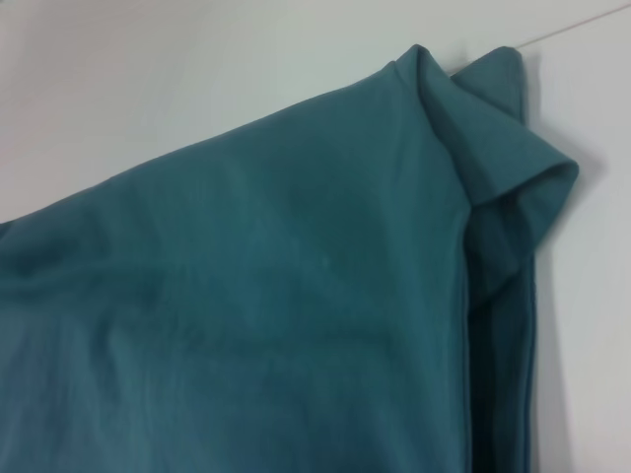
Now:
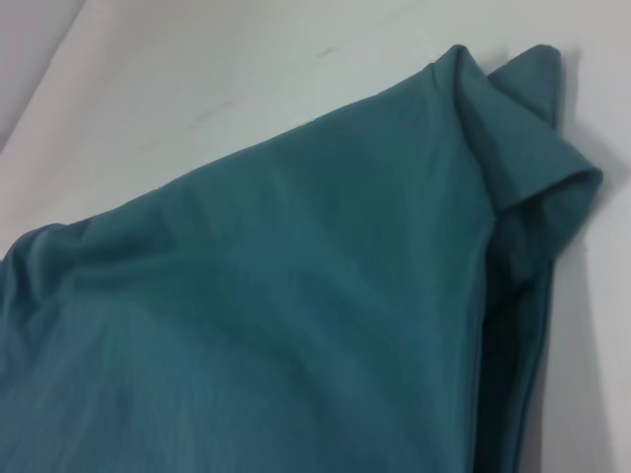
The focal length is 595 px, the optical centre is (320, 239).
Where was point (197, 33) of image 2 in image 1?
[118, 82]
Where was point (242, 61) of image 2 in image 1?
[177, 127]
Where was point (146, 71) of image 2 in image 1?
[52, 120]
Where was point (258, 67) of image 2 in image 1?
[199, 138]
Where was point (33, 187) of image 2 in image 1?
out of view
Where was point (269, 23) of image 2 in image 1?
[211, 83]
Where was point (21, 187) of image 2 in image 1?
out of view
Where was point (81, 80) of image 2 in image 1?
out of view
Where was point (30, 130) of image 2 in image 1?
out of view
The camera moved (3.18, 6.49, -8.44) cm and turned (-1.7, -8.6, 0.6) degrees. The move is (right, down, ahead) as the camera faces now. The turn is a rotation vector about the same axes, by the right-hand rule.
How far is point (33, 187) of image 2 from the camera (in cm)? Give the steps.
In image 1: out of view, so can't triangulate
Depth by eye ≈ 76.3 cm
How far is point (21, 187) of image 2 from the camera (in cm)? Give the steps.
In image 1: out of view, so can't triangulate
Depth by eye ≈ 79.6 cm
